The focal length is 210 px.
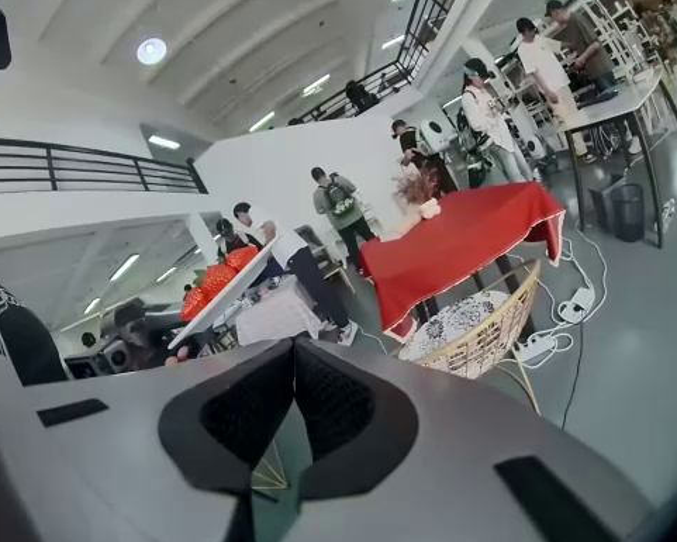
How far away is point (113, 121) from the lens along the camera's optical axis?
69.20 inches

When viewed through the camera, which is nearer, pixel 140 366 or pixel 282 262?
pixel 140 366

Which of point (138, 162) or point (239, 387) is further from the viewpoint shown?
point (138, 162)

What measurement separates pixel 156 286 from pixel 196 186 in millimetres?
2802

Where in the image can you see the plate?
(224, 294)

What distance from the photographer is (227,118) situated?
15.037ft

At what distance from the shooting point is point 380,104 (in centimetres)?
415.3

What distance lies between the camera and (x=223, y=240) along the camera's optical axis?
207.7cm

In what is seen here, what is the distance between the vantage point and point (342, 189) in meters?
2.77

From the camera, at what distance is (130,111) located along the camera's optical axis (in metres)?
2.10

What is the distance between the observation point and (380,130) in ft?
11.34

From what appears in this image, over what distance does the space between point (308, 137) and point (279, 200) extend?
1314 mm

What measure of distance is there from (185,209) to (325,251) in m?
2.48

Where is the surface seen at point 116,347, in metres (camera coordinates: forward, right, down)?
(0.150, -0.229, 0.094)

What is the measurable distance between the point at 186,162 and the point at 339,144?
10.936 ft

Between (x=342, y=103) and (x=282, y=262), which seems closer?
(x=282, y=262)

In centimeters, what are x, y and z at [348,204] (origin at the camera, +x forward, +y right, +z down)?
(284.0, 15.2, -90.2)

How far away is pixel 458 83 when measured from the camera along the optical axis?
3.55 metres
